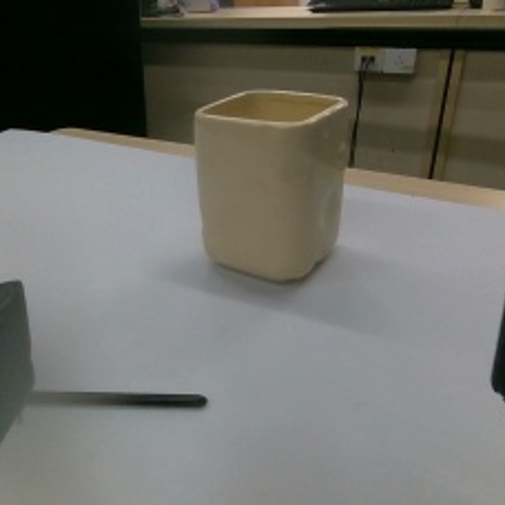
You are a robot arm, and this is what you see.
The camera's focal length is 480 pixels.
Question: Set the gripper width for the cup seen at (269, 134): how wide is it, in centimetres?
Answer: 9.7 cm

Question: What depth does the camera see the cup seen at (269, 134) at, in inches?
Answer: 10.7 in

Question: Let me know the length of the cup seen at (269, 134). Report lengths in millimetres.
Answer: 136 mm

